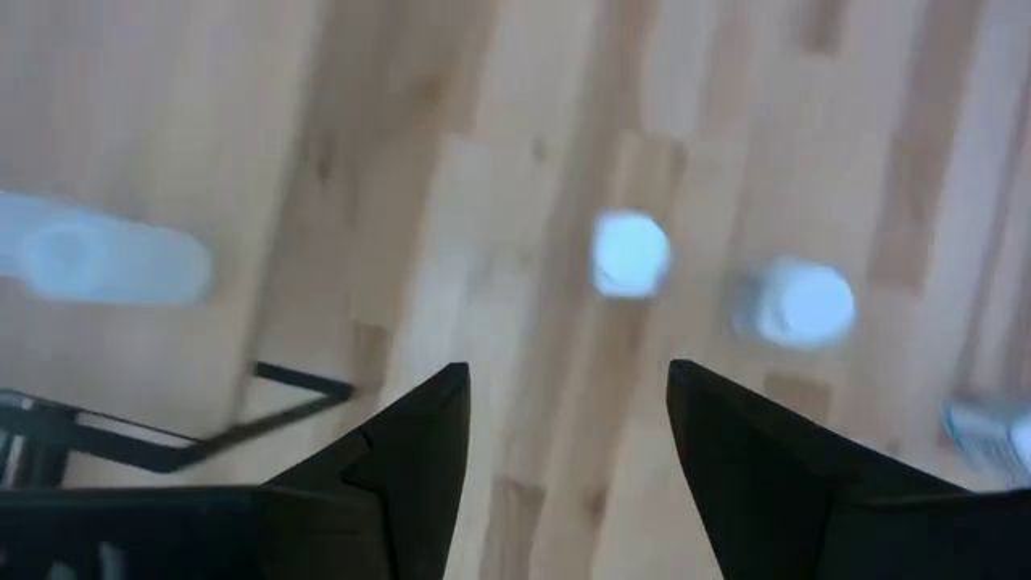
How wide should I open the fingers to get around the white bottle at (796,300)?
A: 5 centimeters B: 8 centimeters C: 3 centimeters
Answer: A
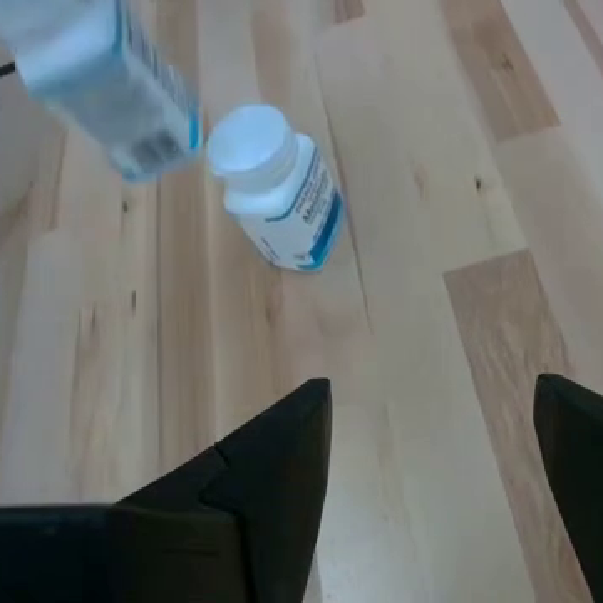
How wide should I open the fingers to get around the white cap at (252,148)?
A: 9 centimeters B: 4 centimeters C: 6 centimeters D: 14 centimeters
Answer: B
